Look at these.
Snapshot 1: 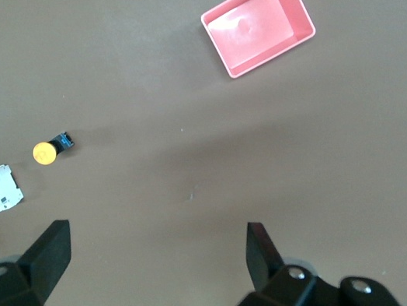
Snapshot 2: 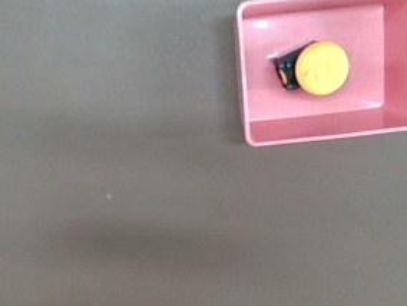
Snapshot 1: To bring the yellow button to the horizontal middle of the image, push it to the right.
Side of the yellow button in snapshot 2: right.
